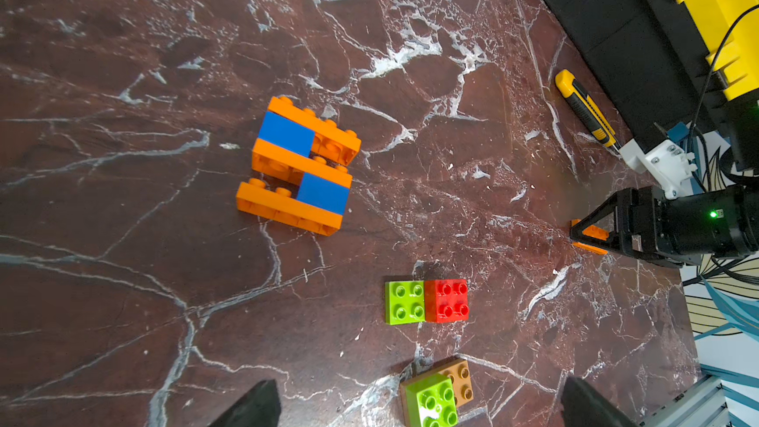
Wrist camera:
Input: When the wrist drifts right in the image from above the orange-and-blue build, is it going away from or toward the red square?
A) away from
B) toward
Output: B
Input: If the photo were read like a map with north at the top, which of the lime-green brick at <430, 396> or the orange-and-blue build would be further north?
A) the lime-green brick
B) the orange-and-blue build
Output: B
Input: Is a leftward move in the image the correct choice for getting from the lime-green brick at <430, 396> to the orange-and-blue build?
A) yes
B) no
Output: A
